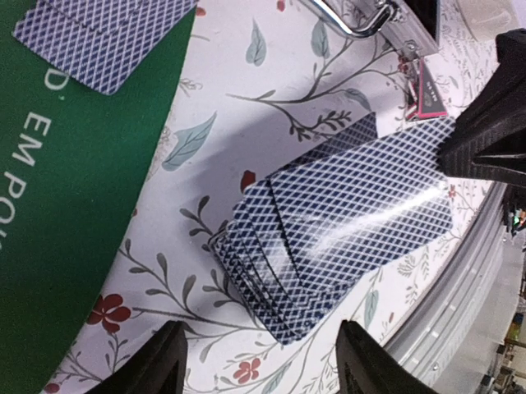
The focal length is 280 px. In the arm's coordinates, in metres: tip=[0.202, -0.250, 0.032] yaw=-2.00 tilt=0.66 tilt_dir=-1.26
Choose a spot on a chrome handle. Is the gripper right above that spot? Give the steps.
Chrome handle: pixel (384, 16)
Going straight down, the gripper lands at: (229, 306)
Gap right in the picture ≈ 0.091 m
Gap up in the picture ≈ 0.160 m
Picture right, in the arm's axes = (cos(yaw), sin(yaw)) = (cos(-2.00), sin(-2.00)) = (-0.416, -0.909)
Picture up, in the arm's axes = (-sin(yaw), cos(yaw)) = (0.909, -0.416)
Move = gap right * picture right + gap up * picture up = 0.091 * (-0.416, -0.909) + 0.160 * (0.909, -0.416) = (0.108, -0.149) m
Target = tip + move = (0.202, -0.250) + (0.108, -0.149) = (0.310, -0.399) m
Distance to move = sqrt(0.108^2 + (-0.149)^2) = 0.184 m
Lined up (within 0.02 m)? 0.184 >= 0.02, so no
